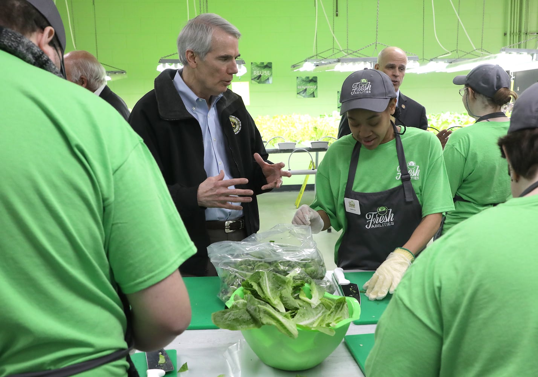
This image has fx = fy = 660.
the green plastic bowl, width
26 cm.
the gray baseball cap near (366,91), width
17 cm.
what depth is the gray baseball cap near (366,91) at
204 cm.
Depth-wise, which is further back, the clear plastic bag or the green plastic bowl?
The clear plastic bag.
